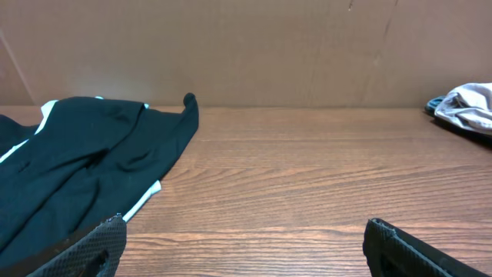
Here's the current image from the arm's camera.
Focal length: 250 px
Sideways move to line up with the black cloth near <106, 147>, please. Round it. Left by 0.22 meters.
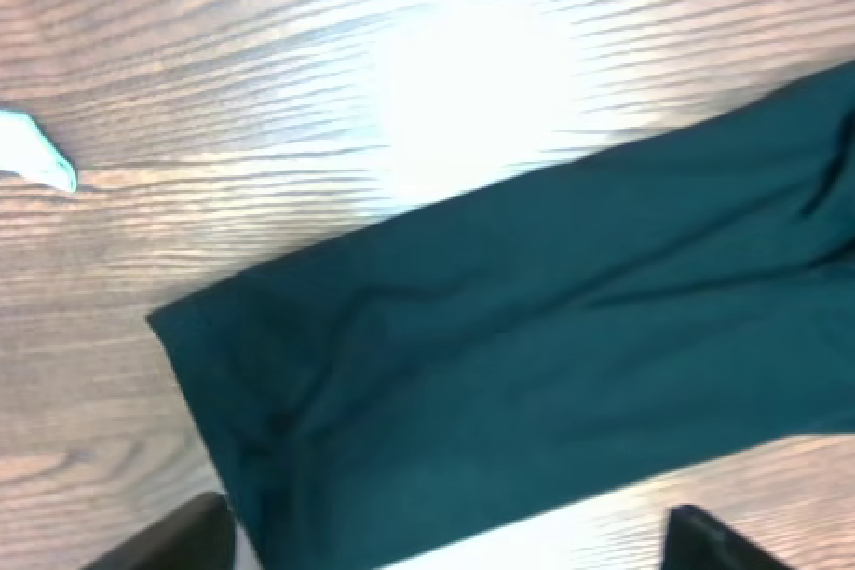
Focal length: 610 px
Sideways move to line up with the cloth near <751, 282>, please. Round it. Right by 0.20 meters.
